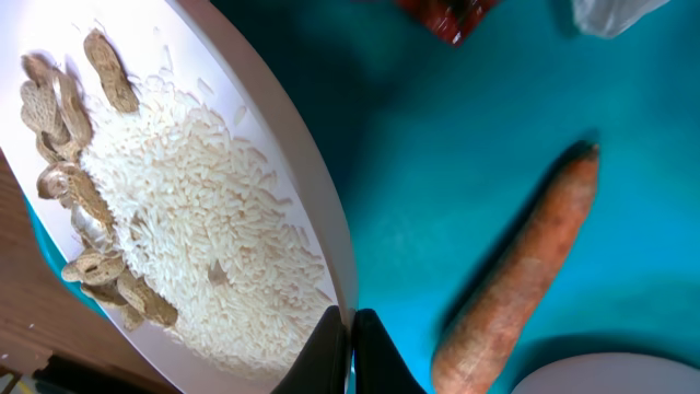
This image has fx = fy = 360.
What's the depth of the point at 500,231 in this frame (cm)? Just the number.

14.4

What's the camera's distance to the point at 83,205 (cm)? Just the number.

14.7

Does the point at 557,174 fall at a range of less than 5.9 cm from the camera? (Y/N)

N

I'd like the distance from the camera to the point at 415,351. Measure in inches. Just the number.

7.5

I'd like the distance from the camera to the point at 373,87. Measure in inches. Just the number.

5.1

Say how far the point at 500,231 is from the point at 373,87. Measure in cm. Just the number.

7.7

